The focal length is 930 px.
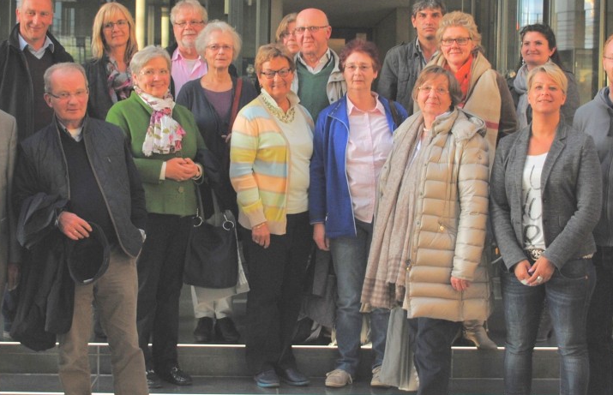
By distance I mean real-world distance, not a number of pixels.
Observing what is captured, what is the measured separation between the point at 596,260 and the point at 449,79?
43.1 inches

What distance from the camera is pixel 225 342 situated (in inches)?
204

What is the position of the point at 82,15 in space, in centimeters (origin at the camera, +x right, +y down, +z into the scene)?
(-181, -147, 746)

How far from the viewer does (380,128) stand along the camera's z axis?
15.5ft

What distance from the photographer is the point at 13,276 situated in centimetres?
425

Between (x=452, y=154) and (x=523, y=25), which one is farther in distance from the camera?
(x=523, y=25)

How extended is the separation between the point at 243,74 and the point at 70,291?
3.51 meters

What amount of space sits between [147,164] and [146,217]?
298 millimetres

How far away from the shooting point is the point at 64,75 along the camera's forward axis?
4137mm

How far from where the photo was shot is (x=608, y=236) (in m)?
4.25

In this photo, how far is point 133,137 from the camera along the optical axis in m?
4.51

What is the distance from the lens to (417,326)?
4.22 metres

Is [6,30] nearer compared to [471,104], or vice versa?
[471,104]

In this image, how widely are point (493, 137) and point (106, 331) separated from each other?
6.97ft

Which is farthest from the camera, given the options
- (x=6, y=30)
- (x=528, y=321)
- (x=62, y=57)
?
(x=6, y=30)

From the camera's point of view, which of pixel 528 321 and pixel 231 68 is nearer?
pixel 528 321

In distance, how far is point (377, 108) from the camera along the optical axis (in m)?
4.78

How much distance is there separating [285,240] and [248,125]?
0.61 meters

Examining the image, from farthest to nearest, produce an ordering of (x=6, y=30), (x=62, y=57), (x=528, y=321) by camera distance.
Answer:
(x=6, y=30), (x=62, y=57), (x=528, y=321)

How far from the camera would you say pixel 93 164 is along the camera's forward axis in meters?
4.17

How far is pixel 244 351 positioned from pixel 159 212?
37.5 inches

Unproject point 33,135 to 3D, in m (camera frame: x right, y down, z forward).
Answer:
(-1.25, -0.28, 4.20)

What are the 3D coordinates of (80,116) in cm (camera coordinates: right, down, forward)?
(-103, -37, 422)
